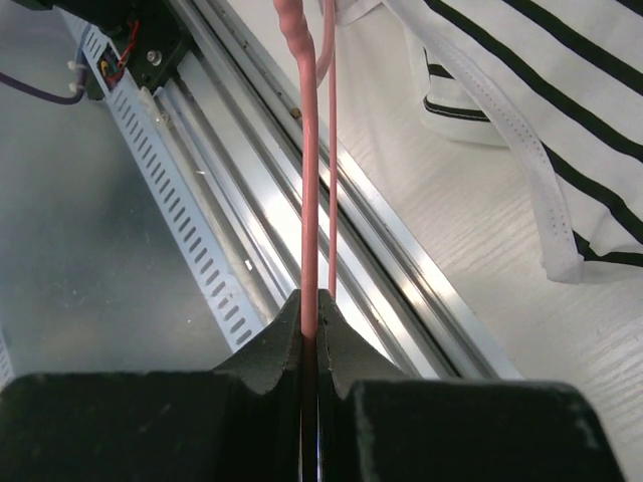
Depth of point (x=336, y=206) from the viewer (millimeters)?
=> 247 millimeters
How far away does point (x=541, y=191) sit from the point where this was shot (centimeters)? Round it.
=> 19 centimeters
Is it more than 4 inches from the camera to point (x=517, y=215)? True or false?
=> True
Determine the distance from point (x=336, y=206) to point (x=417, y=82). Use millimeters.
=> 87 millimeters
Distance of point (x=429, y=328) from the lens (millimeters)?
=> 227 millimeters
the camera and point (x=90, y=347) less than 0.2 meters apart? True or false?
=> False
